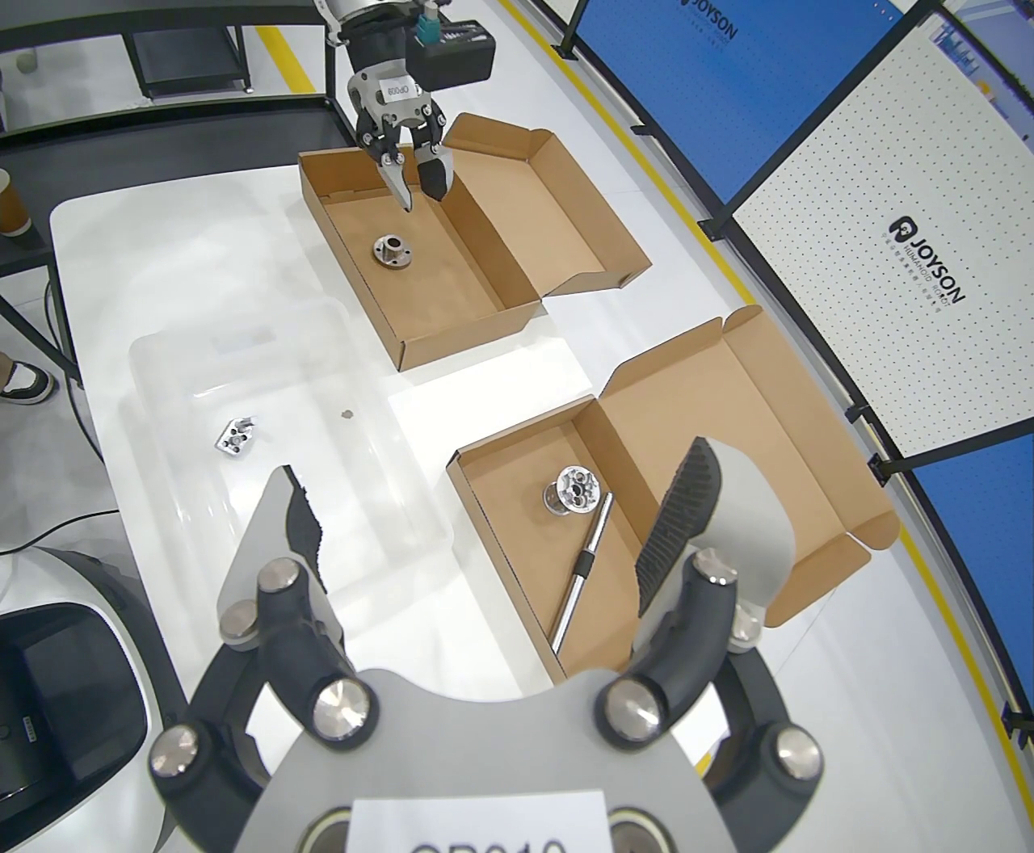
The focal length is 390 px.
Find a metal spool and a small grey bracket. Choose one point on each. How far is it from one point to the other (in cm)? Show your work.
Metal spool: pixel (570, 491), depth ≈ 45.3 cm
Small grey bracket: pixel (235, 436), depth ≈ 41.3 cm
Gap across the image ≈ 37.0 cm
Depth gap = 45.3 - 41.3 = 4.0 cm
Straight-line distance = √(gap across the image² + depth gap²) = √(37.0² + 4.0²) = 37.2 cm
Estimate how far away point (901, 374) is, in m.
1.325
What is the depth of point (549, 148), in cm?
65.1
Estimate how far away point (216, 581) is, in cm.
36.8
